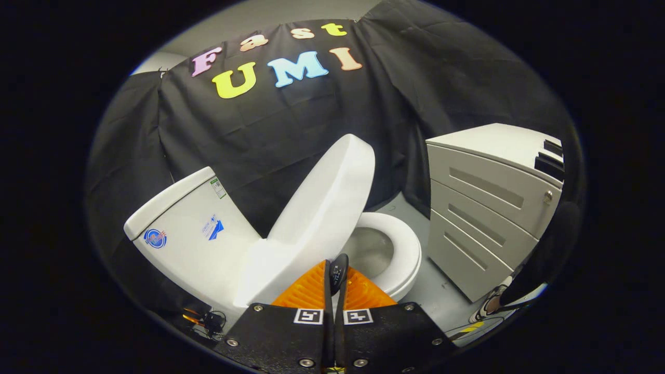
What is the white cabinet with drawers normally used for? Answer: It is normally used for storing things such as papers and office supplies.
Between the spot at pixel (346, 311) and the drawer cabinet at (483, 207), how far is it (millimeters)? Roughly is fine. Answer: about 326 millimetres
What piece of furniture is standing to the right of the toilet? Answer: A white cabinet with drawers is standing to the right of the toilet.
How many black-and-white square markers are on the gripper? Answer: There are two square markers on the gripper.
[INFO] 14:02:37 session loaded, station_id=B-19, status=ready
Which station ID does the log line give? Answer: The log line gives the station ID as B-19.
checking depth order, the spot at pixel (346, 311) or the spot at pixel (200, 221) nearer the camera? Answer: the spot at pixel (346, 311)
